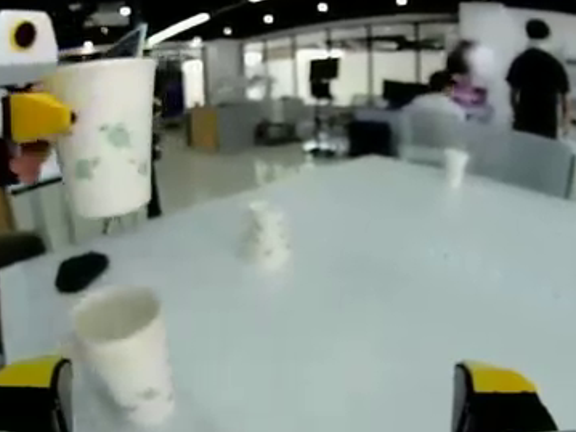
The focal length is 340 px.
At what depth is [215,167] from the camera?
4.517 m

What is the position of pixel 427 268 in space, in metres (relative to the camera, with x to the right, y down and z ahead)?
(0.206, 0.077, 0.465)

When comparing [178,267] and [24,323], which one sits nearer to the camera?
[24,323]

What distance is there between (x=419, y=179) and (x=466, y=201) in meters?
0.206

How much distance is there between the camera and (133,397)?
0.679ft

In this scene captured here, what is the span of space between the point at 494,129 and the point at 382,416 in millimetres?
998

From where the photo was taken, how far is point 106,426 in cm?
21.4

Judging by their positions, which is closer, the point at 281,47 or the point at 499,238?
the point at 499,238

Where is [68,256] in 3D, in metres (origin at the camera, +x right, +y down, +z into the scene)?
(-0.382, 0.071, 0.501)

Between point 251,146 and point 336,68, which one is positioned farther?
point 251,146

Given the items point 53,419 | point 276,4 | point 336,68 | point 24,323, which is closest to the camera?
point 53,419

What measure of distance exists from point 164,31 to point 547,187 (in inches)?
238.41

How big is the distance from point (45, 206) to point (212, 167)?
140.52 inches

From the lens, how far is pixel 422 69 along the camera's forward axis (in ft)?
16.354

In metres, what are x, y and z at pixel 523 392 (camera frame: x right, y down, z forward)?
(0.073, 0.053, 0.074)

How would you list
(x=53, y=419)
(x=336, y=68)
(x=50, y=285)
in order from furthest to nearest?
(x=336, y=68)
(x=50, y=285)
(x=53, y=419)

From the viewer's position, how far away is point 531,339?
0.297 m

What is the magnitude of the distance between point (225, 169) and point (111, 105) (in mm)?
4392

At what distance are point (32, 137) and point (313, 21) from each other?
6.138 meters

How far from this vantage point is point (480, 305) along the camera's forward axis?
36.9 centimetres

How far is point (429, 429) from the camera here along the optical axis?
0.717 feet

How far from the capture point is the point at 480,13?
142.57 inches

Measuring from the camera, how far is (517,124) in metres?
1.934
